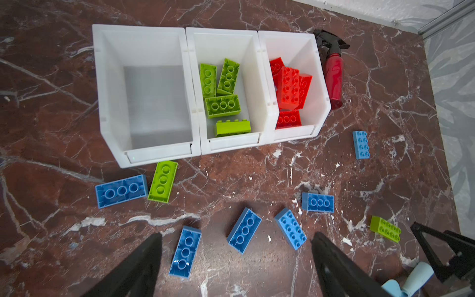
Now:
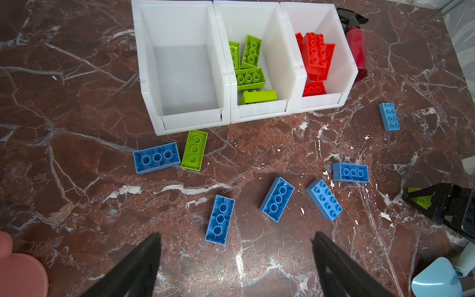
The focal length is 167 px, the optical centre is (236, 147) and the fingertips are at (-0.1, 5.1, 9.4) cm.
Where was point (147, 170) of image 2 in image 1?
[110, 204]
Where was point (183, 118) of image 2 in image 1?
[150, 151]
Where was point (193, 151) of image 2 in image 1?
[162, 182]
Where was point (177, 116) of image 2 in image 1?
[143, 150]
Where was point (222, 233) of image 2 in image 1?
[187, 266]
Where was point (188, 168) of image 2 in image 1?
[155, 200]
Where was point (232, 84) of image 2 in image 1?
[201, 121]
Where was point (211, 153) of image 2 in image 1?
[182, 182]
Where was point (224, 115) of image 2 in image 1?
[194, 148]
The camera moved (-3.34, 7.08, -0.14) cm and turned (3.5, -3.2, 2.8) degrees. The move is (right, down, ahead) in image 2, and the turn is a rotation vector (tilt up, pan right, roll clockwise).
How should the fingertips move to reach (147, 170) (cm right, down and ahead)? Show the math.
In image 1: (110, 204)
Lens distortion: small
Corrected for the turn = (110, 204) rotated by (-3.5, 3.2, -2.8) degrees = (124, 219)
Disparity in y = 219 − 170 = 49 px
Pixels from centre = 219 − 147 = 72 px
Depth = (focal length × move down − pixels from centre × move ahead) ÷ disparity = (167 × 7.08 − 72 × (-0.14)) ÷ 49 = (1182.36 − (-10.08)) ÷ 49 = 1192.44 ÷ 49 = 24.3 cm
Right of the camera ≈ -13.0 cm
Down from the camera ≈ 3.0 cm
From the fingertips = (right, down, depth) − fingertips = (-13.0, 3.0, 24.3) − (-0.1, 5.1, 9.4) = (-12.9, -2.1, 14.9) cm
Between the fingers? no
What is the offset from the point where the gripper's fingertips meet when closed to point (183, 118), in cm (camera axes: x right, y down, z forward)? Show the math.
In image 1: (150, 151)
Lens distortion: small
Corrected for the turn = (150, 151) rotated by (-3.5, 3.2, -2.8) degrees = (162, 165)
Disparity in y = 165 − 118 = 47 px
Pixels from centre = 165 − 147 = 18 px
Depth = (focal length × move down − pixels from centre × move ahead) ÷ disparity = (167 × 7.08 − 18 × (-0.14)) ÷ 47 = (1182.36 − (-2.52)) ÷ 47 = 1184.88 ÷ 47 = 25.2 cm
Right of the camera ≈ -8.0 cm
Down from the camera ≈ -4.2 cm
From the fingertips = (right, down, depth) − fingertips = (-8.0, -4.2, 25.2) − (-0.1, 5.1, 9.4) = (-7.9, -9.3, 15.8) cm
Between the fingers? no
